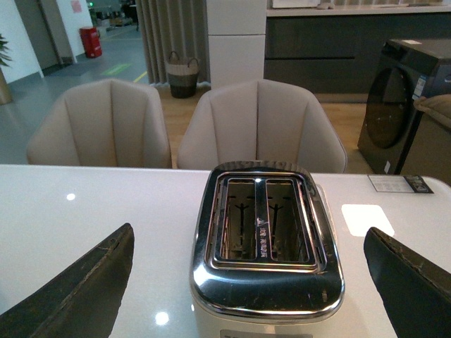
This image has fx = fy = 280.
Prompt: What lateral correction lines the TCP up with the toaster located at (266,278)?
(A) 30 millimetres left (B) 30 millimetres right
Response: B

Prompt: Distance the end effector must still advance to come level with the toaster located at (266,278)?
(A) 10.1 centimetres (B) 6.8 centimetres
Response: A

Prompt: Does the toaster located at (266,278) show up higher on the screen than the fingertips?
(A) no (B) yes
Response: A

